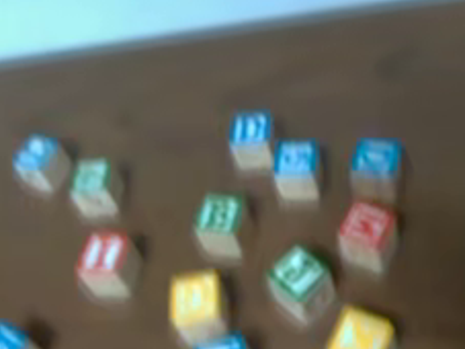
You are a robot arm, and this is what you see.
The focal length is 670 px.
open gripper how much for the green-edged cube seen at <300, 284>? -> 0.039 m.
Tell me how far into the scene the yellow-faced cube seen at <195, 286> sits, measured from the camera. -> 0.424 m.
